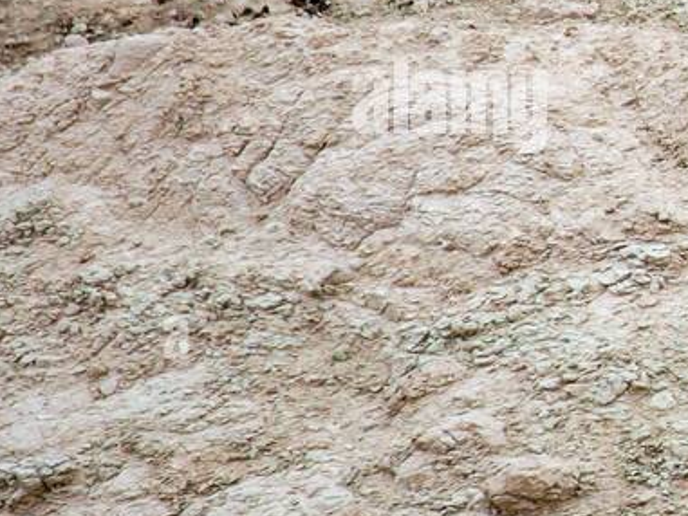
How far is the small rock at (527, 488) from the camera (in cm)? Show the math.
Edges: (483, 498), (582, 475)
Actual span ≈ 27.1 cm
Span in pixels = √((582 − 483)² + (498 − 475)²) = 102 px
Focal length ≈ 2470 px
Distance from the camera = focal length × actual span / span in pixels = 2470 × 27.1 / 102 = 656.2 cm
